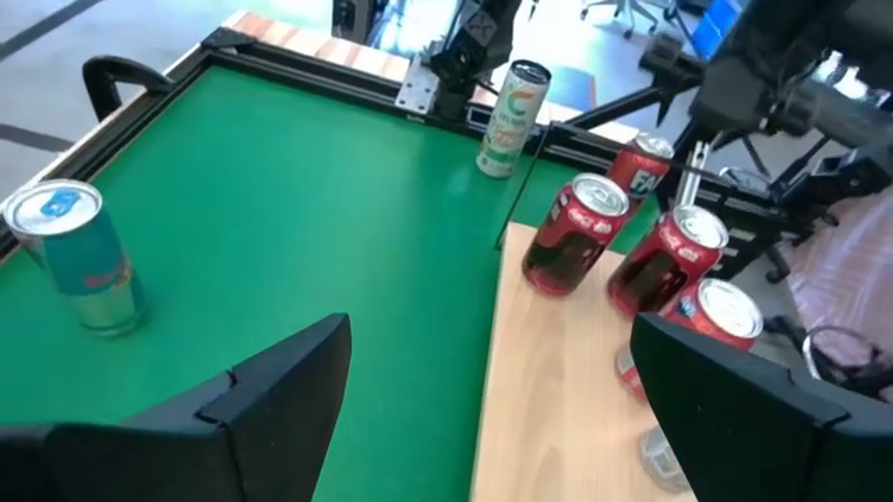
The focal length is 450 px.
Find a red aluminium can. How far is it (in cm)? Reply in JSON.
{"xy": [636, 172], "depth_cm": 61.5}
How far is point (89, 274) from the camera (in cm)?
32.8
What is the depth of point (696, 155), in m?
0.68
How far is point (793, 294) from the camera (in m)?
2.08
